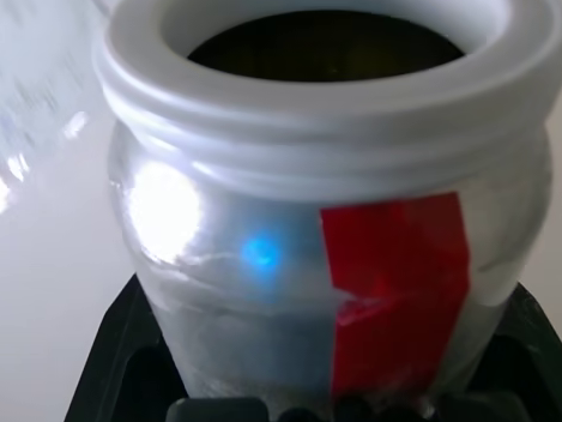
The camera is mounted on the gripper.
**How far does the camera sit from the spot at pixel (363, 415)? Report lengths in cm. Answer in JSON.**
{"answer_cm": 6.3}

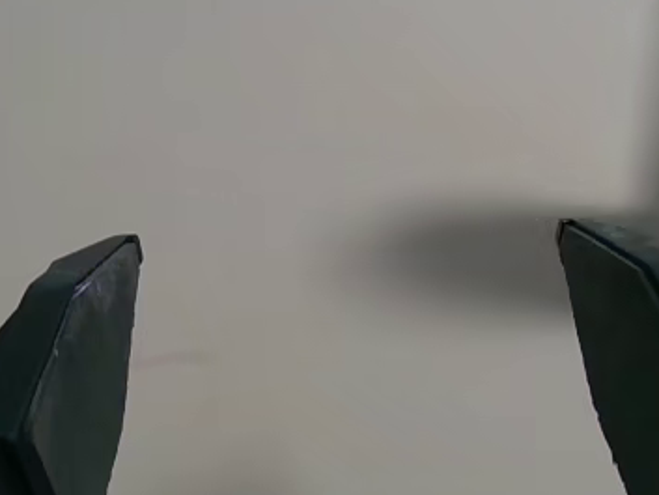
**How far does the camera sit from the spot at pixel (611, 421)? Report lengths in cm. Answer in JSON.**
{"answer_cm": 10.8}

